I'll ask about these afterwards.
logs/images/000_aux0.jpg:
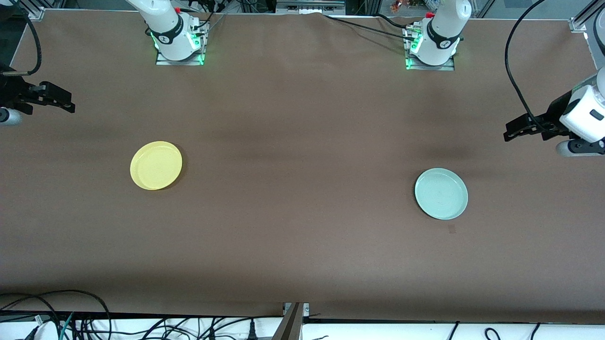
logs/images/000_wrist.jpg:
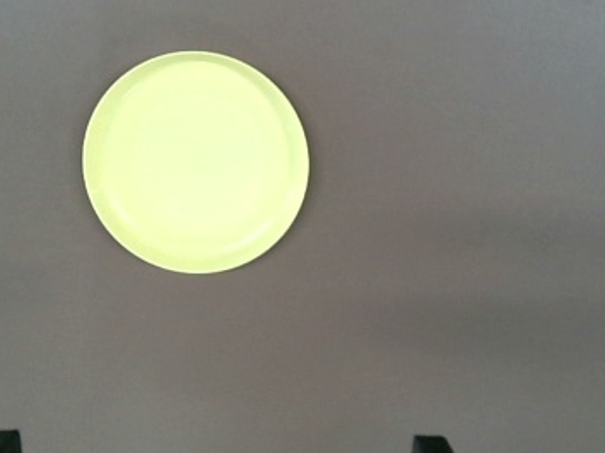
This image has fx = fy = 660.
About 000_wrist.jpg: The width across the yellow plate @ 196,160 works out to 18.8 cm.
